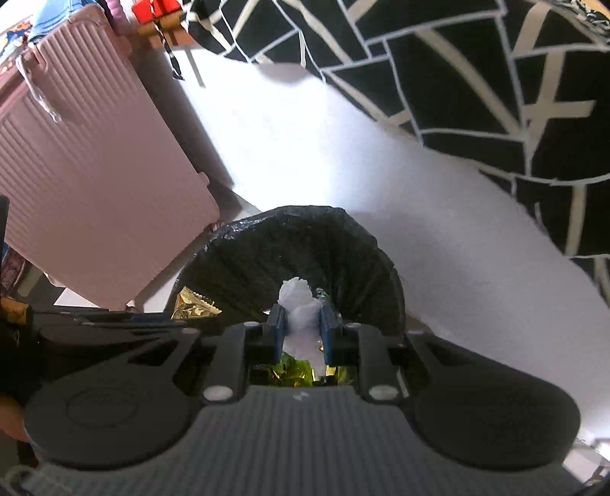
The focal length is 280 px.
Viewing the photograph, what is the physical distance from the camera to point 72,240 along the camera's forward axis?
0.512 m

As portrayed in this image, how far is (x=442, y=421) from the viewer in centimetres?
4.3

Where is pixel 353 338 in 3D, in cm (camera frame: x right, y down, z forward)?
(1.7, 3.2, 9.1)

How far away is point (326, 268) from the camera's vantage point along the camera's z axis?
40.2 centimetres

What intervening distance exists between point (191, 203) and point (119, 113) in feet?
1.094

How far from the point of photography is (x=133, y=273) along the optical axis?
705 mm

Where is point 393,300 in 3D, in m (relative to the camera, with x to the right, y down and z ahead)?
(0.096, 0.060, 0.287)

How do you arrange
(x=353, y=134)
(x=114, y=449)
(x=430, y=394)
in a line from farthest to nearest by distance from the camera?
(x=353, y=134) → (x=430, y=394) → (x=114, y=449)

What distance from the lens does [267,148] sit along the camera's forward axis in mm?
501

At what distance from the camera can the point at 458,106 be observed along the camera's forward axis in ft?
0.500

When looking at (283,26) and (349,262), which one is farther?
(349,262)

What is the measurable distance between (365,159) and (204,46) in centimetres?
23.5

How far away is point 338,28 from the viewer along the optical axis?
0.166m

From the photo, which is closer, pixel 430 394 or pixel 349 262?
pixel 430 394

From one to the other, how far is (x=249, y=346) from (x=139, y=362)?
3.6 cm

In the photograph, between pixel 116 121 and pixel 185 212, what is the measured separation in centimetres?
33.2

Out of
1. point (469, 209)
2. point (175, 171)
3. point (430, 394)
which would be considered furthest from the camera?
point (175, 171)

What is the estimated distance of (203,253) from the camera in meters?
0.355

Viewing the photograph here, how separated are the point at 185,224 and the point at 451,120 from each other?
740mm

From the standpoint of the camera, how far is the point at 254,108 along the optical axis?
424 millimetres

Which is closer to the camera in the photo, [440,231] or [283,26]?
[283,26]

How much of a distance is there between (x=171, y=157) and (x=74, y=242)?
1.059ft

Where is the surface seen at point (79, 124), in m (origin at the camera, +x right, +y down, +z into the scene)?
(-0.446, -0.239, 0.397)
